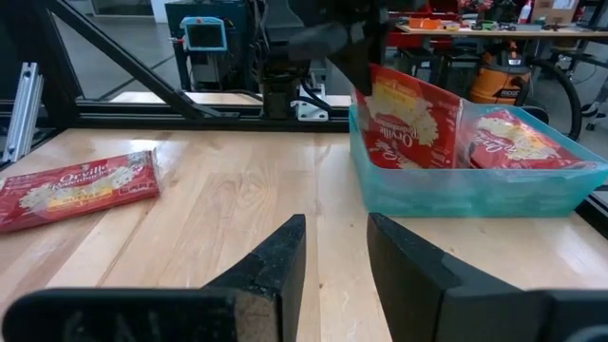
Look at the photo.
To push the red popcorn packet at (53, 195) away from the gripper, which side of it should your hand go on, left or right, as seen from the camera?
Right
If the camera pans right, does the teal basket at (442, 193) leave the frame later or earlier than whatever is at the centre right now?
Later
